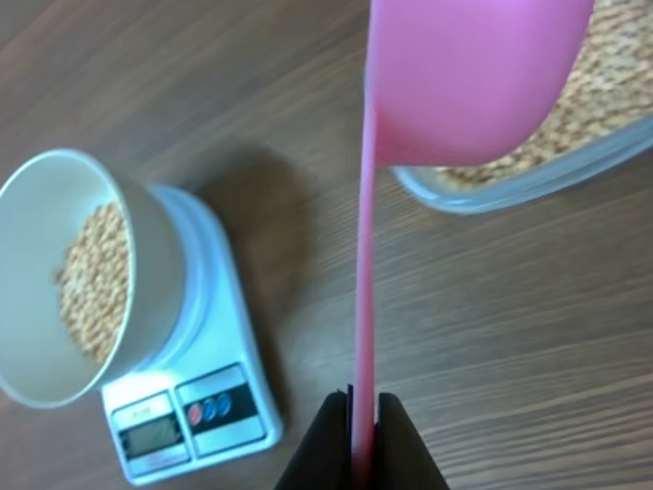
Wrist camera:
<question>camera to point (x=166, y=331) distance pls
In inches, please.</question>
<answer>It's 14.3 inches away.</answer>
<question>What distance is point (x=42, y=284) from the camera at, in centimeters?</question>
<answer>Roughly 42.8 centimeters from the viewpoint.</answer>
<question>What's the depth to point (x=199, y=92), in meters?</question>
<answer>Depth: 0.439 meters.</answer>
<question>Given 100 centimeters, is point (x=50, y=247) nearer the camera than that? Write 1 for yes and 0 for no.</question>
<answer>1</answer>
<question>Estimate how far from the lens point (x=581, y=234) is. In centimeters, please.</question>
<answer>It's 28.4 centimeters away.</answer>
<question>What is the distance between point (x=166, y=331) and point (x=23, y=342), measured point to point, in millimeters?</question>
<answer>They're about 122 millimeters apart.</answer>
